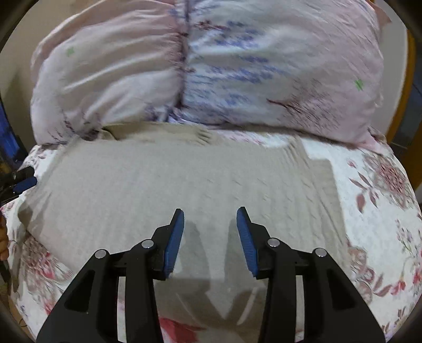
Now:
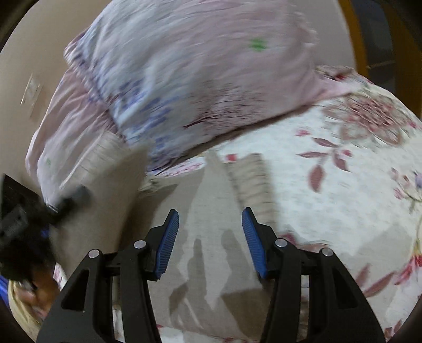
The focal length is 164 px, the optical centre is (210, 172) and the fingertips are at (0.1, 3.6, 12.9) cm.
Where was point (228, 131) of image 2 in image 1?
[293, 128]
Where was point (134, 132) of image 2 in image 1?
[210, 72]
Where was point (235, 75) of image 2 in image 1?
[335, 92]
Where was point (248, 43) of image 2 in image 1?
[355, 78]
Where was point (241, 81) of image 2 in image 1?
[335, 99]
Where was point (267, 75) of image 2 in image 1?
[352, 108]
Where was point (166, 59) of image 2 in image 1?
[296, 37]
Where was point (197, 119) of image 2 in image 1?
[283, 102]
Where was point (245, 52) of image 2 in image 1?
[350, 82]
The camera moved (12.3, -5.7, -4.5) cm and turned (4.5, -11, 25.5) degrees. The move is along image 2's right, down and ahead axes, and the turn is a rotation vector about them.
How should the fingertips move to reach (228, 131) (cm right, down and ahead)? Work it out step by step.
Same point in image 1: (293, 128)
Lens distortion: too large to triangulate
Depth by eye ≈ 28.8 cm
Right of the camera ≈ 3.3 cm
Down from the camera ≈ -7.3 cm
From the fingertips = (right, down, depth) - fingertips = (3.3, -7.3, 28.8) - (0.1, 3.6, 12.9) = (3.2, -10.9, 15.9) cm
If I closed now, would that point be between the fingertips? no
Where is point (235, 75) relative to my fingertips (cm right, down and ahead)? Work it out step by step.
Same point in image 1: (335, 92)
Lens distortion: too large to triangulate
Depth by eye ≈ 20.4 cm
Right of the camera ≈ 3.6 cm
Down from the camera ≈ -13.9 cm
From the fingertips = (right, down, depth) - fingertips = (3.6, -13.9, 20.4) - (0.1, 3.6, 12.9) = (3.5, -17.5, 7.5) cm
If I closed now, would that point be between the fingertips? no
